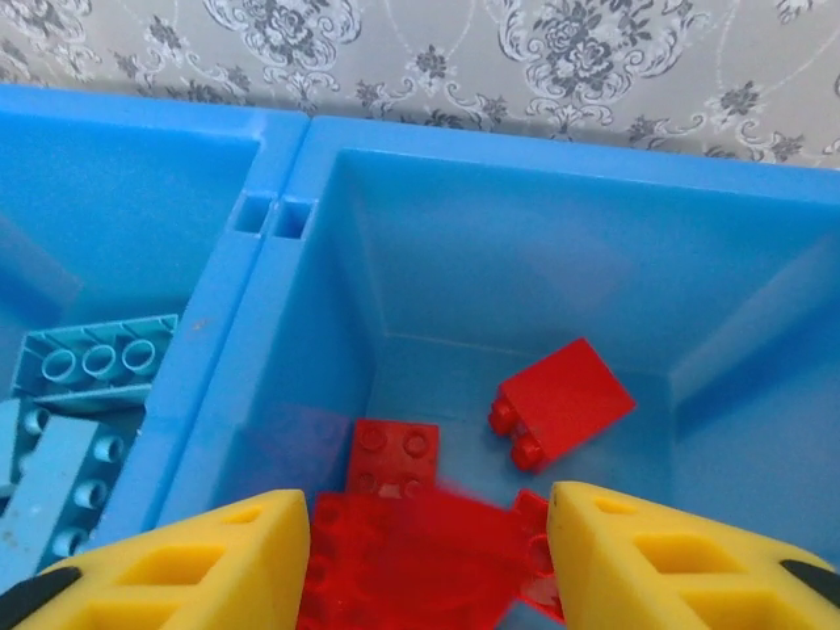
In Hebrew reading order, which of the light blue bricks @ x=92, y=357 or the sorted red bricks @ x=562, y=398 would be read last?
the light blue bricks
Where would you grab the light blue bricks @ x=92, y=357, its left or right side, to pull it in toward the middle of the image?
right
